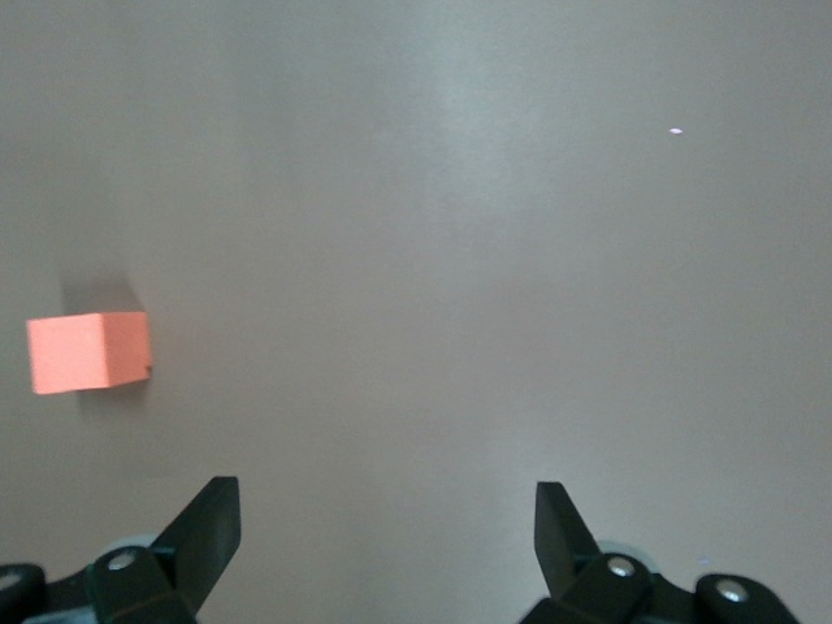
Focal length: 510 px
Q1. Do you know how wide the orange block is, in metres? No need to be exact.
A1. 0.06

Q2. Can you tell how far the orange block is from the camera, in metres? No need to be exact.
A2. 0.40

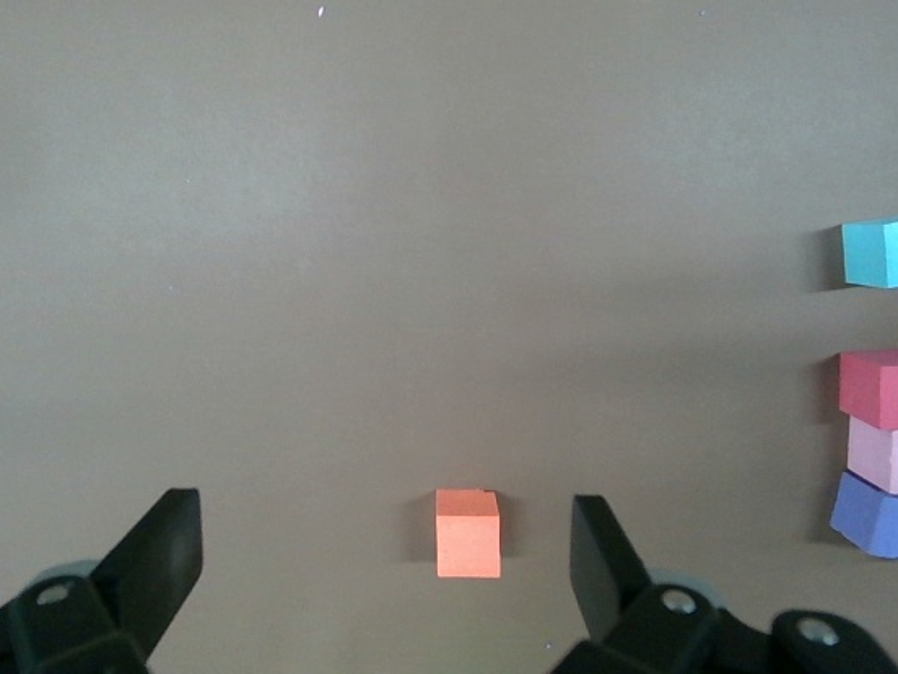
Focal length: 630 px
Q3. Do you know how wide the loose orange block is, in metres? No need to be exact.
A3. 0.06

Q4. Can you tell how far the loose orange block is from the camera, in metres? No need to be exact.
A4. 0.59

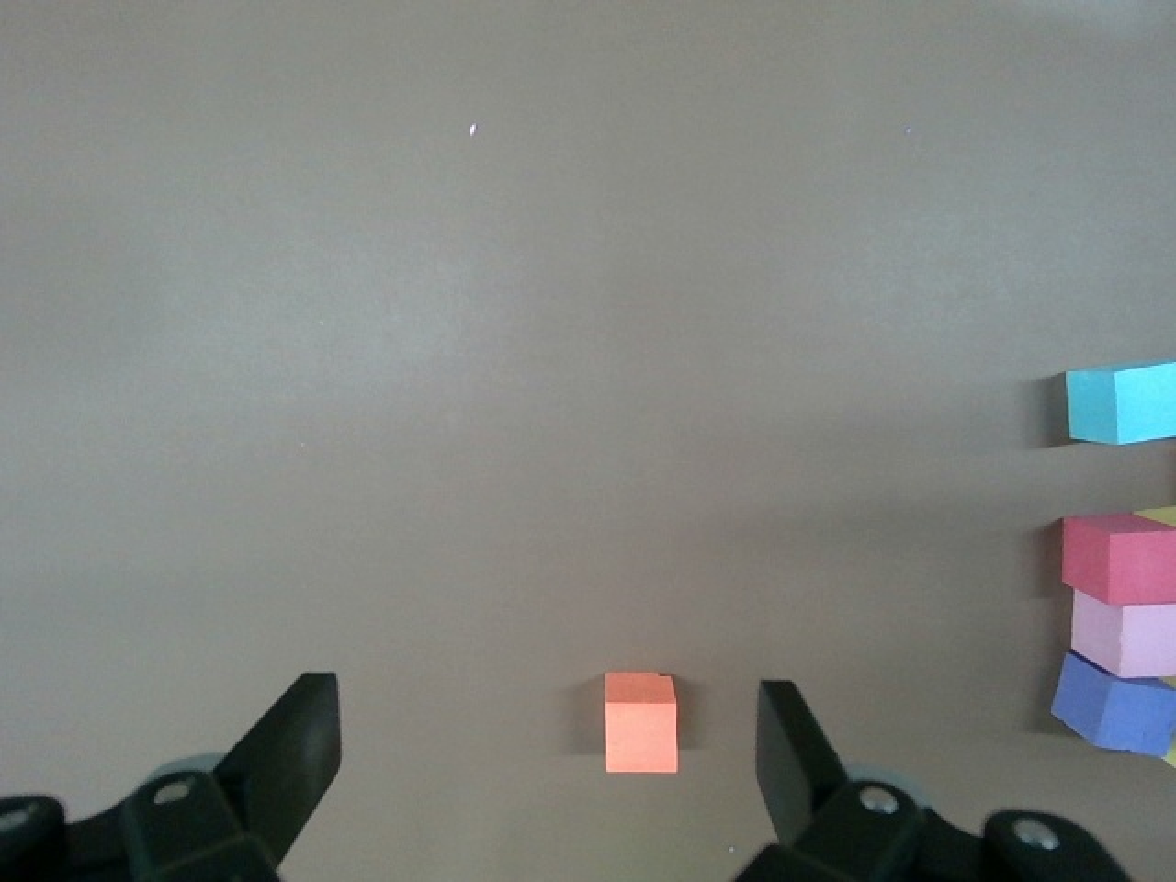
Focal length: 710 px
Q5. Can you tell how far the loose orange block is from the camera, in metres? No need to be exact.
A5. 0.59

